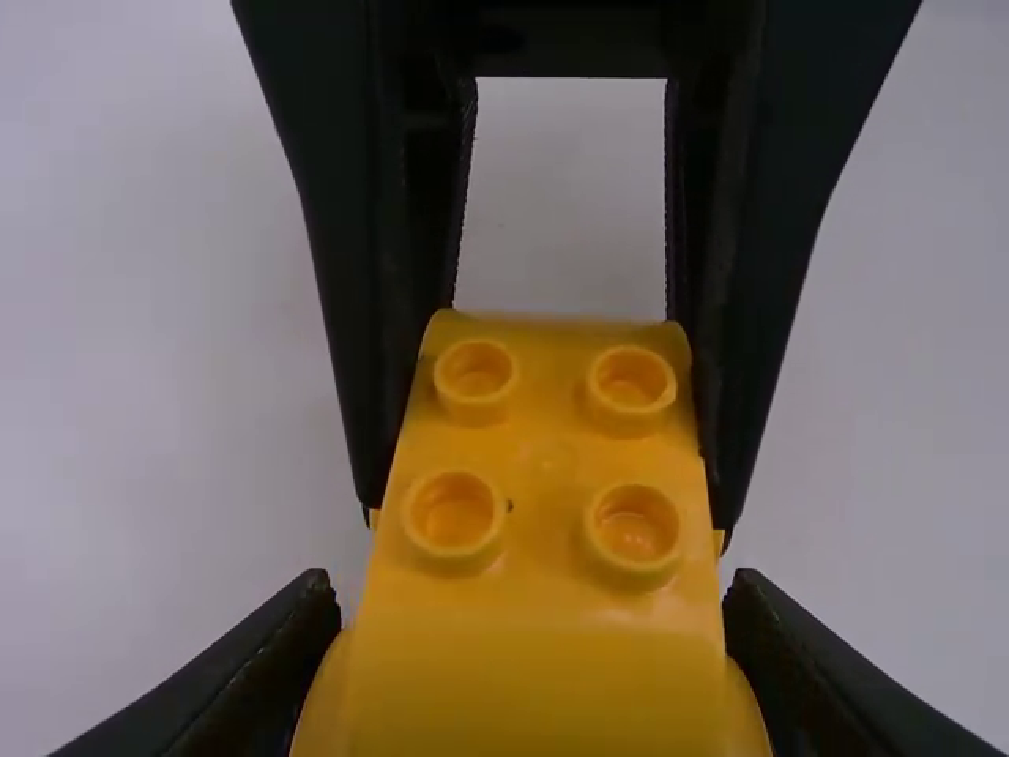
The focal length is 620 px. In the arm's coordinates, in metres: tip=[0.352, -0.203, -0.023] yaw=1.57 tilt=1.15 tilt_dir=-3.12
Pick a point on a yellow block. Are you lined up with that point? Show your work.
Yellow block: pixel (541, 614)
Spot straight below the gripper: (521, 607)
Offset right in the image ≈ 0.004 m
Offset up in the image ≈ -0.013 m
Image right, in the arm's axes = (cos(yaw), sin(yaw)) = (cos(1.57), sin(1.57)) = (0.001, 1.000)
Image up, in the arm's axes = (-sin(yaw), cos(yaw)) = (-1.000, 0.001)
Move = offset right · image right + offset up · image up = 0.004 · (0.001, 1.000) + (-0.013) · (-1.000, 0.001) = (0.013, 0.004) m
New position = tip + move = (0.352, -0.203) + (0.013, 0.004) = (0.365, -0.199) m
Distance to move = √(0.013² + 0.004²) = 0.014 m
Lined up (within 0.02 m)? 0.014 < 0.02, so yes
